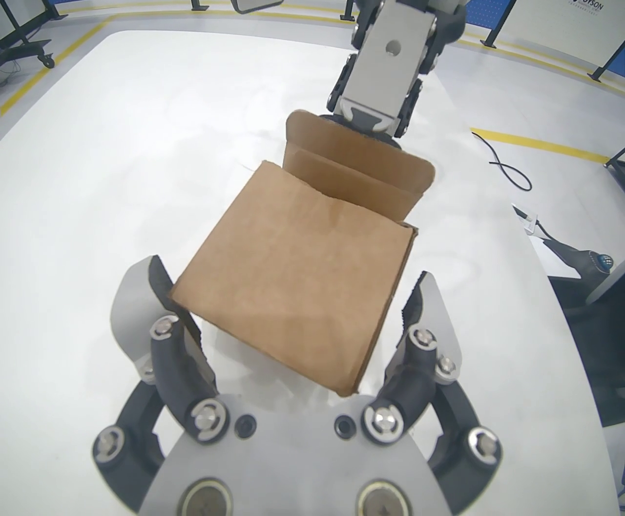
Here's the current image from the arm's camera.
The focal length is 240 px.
the spot at pixel [265, 183] distance from lens: 12.3cm
depth to the spot at pixel [506, 174]: 119.0cm
the spot at pixel [89, 257] distance from lens: 17.6cm
